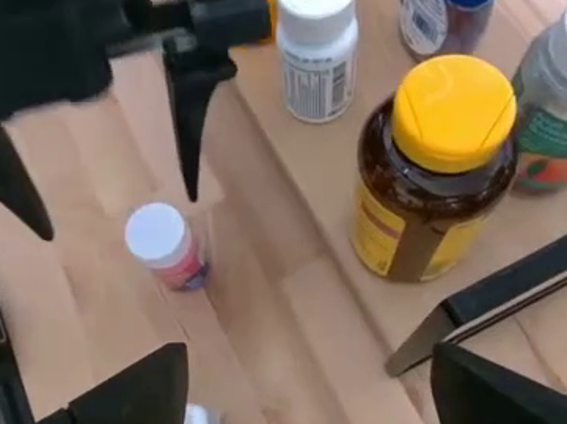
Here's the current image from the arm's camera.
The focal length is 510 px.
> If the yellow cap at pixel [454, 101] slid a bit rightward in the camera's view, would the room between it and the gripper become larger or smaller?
Larger.
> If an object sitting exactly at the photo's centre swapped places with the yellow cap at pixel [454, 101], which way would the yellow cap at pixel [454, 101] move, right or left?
Left.
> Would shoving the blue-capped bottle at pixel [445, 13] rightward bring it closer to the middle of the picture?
No.
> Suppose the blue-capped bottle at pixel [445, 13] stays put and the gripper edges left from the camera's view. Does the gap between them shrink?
No.
